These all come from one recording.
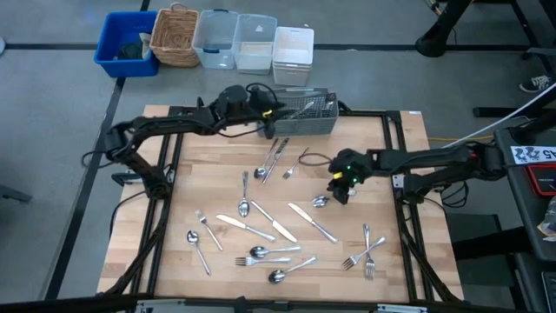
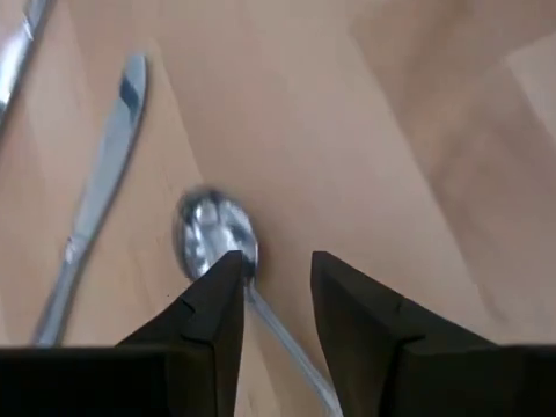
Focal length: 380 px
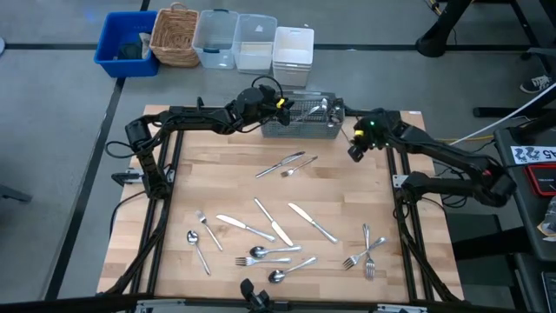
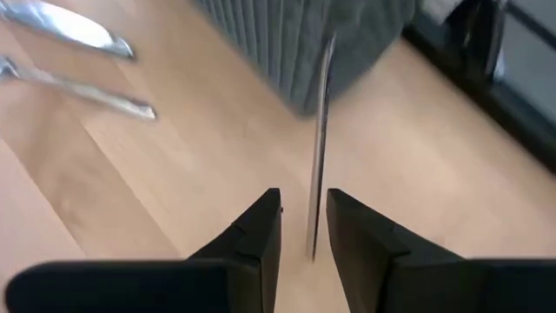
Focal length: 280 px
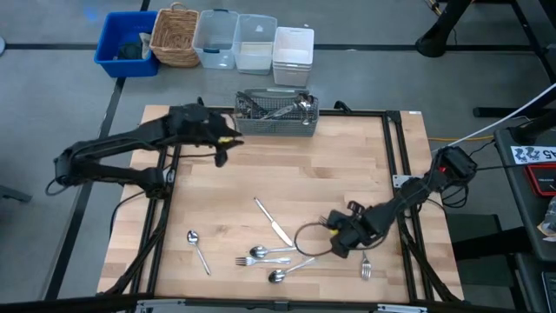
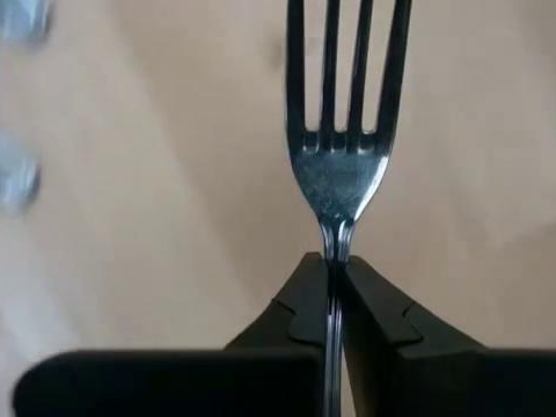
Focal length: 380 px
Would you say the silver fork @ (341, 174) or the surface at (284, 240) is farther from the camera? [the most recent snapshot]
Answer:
The surface at (284, 240)
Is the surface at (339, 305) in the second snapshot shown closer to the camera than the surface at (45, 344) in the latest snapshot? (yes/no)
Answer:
Yes
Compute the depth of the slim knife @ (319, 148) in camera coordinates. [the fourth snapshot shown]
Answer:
21.2 cm
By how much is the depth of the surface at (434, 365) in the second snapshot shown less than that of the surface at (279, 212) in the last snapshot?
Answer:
9.8 cm
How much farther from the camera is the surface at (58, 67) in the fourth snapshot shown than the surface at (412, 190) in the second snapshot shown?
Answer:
5.8 cm
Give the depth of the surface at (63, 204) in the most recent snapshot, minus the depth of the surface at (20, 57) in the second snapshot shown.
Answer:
-6.0 cm
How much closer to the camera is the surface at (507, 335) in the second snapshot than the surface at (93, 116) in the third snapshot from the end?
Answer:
6.3 cm
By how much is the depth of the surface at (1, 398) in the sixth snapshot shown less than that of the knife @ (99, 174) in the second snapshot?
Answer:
3.1 cm
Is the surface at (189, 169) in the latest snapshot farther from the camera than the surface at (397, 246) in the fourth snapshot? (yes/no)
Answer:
Yes
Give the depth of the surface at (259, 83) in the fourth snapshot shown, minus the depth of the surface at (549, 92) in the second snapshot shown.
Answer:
6.6 cm
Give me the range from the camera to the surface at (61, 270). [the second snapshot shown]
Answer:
19.3 cm
